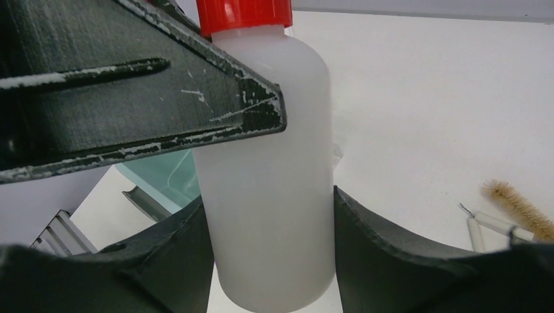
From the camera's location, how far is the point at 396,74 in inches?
19.76

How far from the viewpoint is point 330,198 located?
0.384 ft

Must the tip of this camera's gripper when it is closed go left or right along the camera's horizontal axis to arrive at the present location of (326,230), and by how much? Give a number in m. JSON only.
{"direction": "right", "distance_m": 0.022}

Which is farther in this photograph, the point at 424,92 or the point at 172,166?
the point at 172,166

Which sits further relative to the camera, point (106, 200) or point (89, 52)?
point (106, 200)

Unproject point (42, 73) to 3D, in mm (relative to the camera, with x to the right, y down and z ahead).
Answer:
(-59, -22, 70)

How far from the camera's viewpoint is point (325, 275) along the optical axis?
12.0cm

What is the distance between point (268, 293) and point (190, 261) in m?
0.038

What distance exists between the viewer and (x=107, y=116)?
0.075 metres

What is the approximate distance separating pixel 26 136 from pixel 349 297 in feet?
0.368

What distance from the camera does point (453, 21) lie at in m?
0.515

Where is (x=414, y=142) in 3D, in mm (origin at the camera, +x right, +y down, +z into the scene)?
(209, -25, 429)

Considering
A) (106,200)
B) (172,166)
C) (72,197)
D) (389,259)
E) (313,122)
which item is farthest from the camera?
(72,197)

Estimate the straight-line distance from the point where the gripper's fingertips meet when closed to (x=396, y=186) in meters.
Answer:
0.311

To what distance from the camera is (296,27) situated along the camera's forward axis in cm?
67.2

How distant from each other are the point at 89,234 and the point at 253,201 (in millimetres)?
635

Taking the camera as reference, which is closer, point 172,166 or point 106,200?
point 172,166

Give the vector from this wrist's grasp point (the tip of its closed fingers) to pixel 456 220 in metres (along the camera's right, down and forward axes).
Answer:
(0.231, 0.061, 0.209)

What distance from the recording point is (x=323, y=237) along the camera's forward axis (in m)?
0.115

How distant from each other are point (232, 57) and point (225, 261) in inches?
3.11

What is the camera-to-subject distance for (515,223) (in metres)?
0.330

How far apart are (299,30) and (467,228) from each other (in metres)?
0.534

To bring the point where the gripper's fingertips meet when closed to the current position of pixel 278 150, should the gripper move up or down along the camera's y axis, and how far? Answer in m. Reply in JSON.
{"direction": "up", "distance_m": 0.021}

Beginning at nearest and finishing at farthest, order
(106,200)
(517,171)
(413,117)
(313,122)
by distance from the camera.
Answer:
(313,122)
(517,171)
(413,117)
(106,200)

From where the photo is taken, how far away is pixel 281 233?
104 mm

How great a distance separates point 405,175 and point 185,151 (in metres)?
0.387

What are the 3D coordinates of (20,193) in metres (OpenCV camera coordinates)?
(-0.542, 0.072, 0.589)
